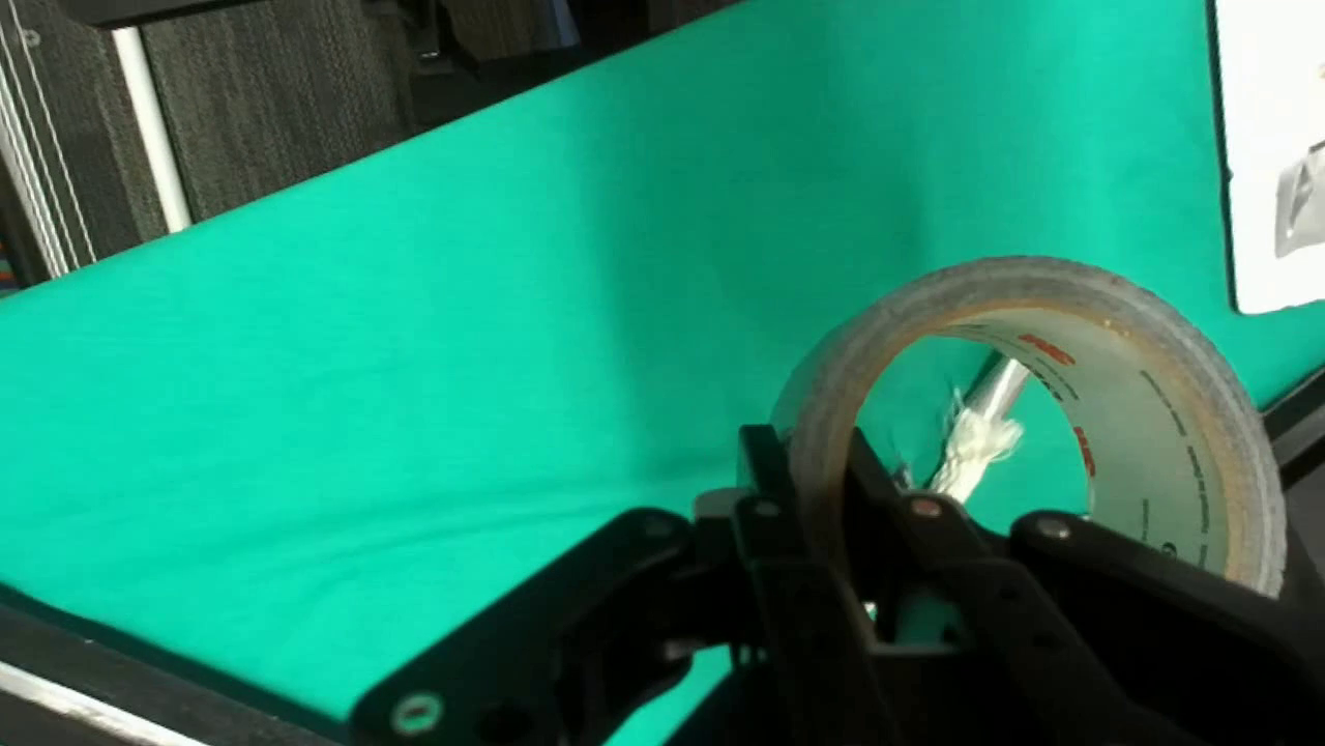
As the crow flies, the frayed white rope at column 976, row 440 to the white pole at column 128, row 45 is 134.7 centimetres.
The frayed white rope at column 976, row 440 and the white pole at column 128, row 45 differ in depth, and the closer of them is the frayed white rope.
